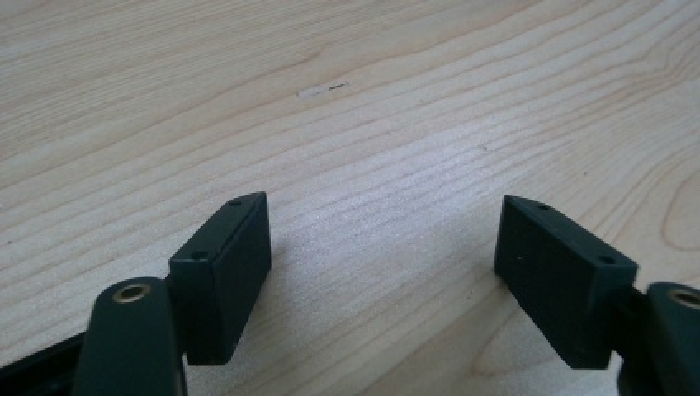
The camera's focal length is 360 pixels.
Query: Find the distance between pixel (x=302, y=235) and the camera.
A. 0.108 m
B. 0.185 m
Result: A
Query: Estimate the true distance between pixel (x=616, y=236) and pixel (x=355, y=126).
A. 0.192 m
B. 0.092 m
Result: B
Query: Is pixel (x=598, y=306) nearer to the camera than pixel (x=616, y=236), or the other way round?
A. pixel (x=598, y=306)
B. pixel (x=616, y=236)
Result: A
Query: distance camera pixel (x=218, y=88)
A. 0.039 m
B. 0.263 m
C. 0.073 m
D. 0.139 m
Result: D
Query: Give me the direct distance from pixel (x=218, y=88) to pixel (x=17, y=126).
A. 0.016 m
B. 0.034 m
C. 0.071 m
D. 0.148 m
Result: C
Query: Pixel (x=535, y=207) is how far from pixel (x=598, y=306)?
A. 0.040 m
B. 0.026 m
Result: B
